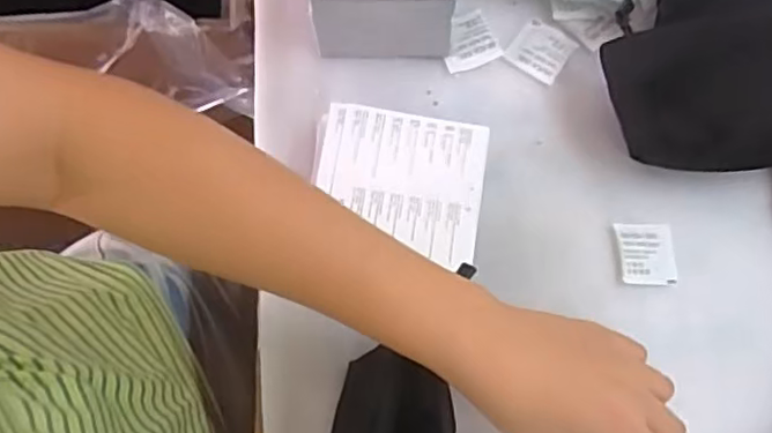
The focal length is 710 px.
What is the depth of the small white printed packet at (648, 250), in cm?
45.5
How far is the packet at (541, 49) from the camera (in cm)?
49.0
